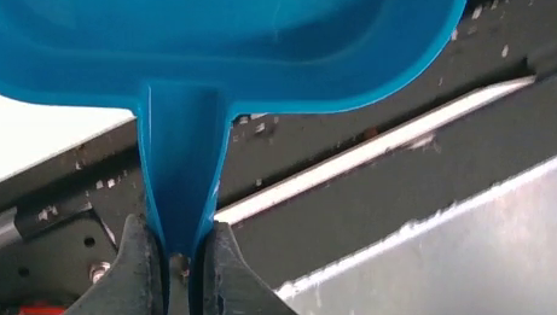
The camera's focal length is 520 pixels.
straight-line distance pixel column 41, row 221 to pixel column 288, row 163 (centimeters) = 14.5
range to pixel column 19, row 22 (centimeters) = 11.8
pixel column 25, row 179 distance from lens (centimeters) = 26.7
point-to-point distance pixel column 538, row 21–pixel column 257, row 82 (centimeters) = 27.2
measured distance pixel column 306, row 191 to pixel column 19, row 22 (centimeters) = 22.5
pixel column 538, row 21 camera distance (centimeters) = 33.6
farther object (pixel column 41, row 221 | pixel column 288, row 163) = pixel column 288, row 163
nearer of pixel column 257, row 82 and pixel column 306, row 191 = pixel column 257, row 82
